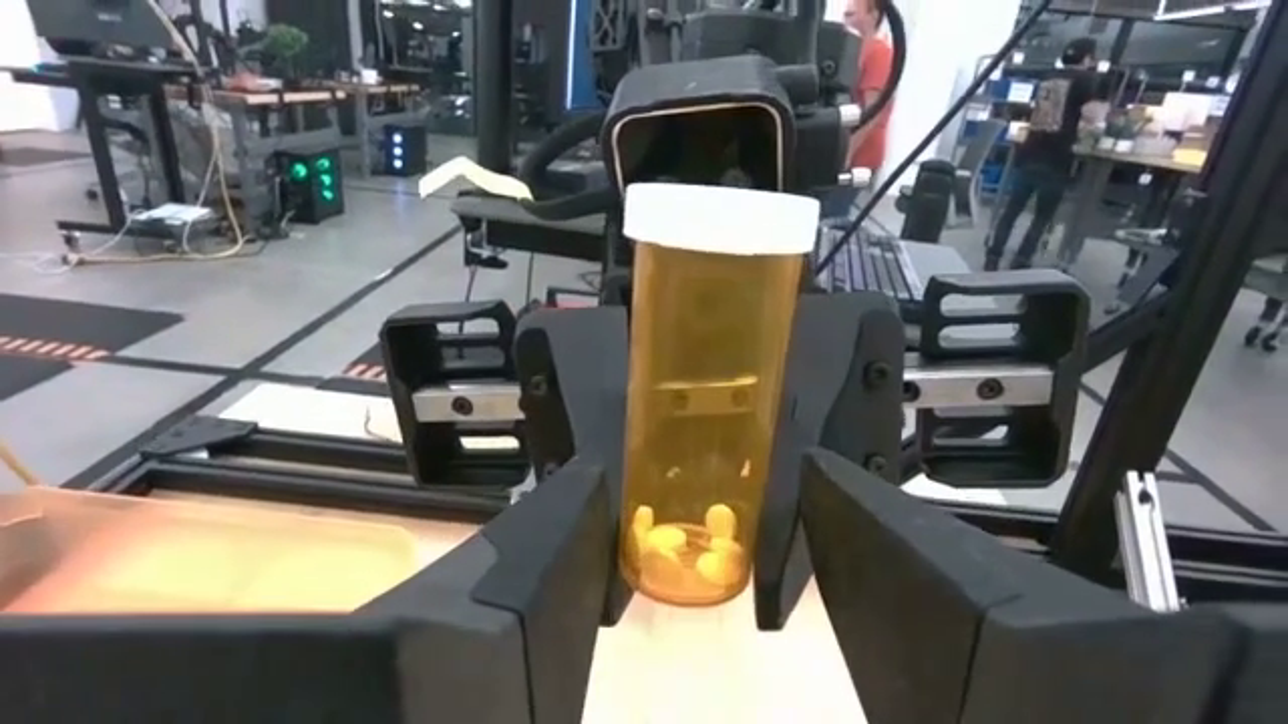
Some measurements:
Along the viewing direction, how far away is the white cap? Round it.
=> 8 centimetres
